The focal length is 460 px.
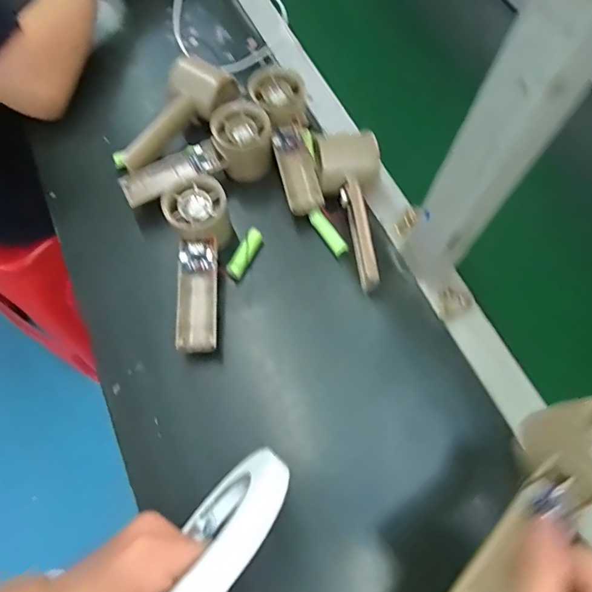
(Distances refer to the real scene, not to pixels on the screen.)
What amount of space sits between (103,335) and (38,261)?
1.485ft

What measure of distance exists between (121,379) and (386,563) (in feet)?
0.99

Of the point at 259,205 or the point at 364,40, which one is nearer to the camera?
the point at 259,205

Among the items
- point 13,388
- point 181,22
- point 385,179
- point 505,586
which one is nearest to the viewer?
point 505,586

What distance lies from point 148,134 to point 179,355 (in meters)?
0.22

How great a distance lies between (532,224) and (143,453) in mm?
446

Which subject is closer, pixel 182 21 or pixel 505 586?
pixel 505 586

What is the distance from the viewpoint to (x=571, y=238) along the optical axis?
0.46 m

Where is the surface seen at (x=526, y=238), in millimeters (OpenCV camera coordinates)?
(240, -59, 476)

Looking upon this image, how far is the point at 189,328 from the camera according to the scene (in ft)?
1.31

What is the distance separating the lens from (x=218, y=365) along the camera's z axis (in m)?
0.45

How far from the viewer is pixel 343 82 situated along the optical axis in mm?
735

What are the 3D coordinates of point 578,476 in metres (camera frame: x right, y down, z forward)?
(0.156, 0.099, 0.252)

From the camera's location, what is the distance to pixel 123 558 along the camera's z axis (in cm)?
24.3

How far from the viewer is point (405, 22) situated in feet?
2.29

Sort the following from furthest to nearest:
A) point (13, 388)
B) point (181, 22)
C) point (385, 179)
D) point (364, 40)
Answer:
point (13, 388) → point (364, 40) → point (181, 22) → point (385, 179)

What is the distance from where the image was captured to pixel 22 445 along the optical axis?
1.28m

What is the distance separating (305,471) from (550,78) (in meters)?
0.39

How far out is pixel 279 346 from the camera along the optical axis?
46.3cm

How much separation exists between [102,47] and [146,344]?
43.3 centimetres

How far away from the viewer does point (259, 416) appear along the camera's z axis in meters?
0.47

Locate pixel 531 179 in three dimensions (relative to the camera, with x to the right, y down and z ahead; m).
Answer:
(0.240, -0.119, 0.466)

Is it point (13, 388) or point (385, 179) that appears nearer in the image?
point (385, 179)
